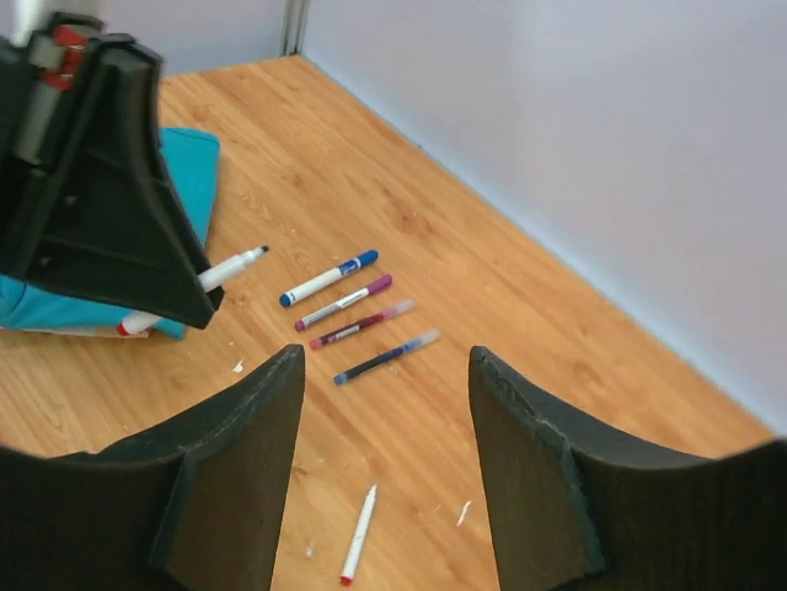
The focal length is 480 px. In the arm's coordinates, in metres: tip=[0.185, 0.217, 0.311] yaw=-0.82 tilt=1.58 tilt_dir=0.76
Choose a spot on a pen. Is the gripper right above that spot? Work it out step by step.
Pen: pixel (138, 320)
Going straight down, the gripper lands at: (263, 564)
Offset right in the image ≈ -0.095 m
Offset up in the image ≈ 0.060 m
Image right, in the arm's axes = (cos(yaw), sin(yaw)) = (cos(-0.82), sin(-0.82)) = (0.682, -0.731)
Image up, in the arm's axes = (-sin(yaw), cos(yaw)) = (0.731, 0.682)
Move = offset right · image right + offset up · image up = -0.095 · (0.682, -0.731) + 0.060 · (0.731, 0.682) = (-0.021, 0.110) m
Target = tip + move = (0.185, 0.217) + (-0.021, 0.110) = (0.164, 0.327) m
Distance to move = √((-0.021)² + 0.110²) = 0.112 m
Lined up (within 0.02 m)? 0.112 ≥ 0.02, so no
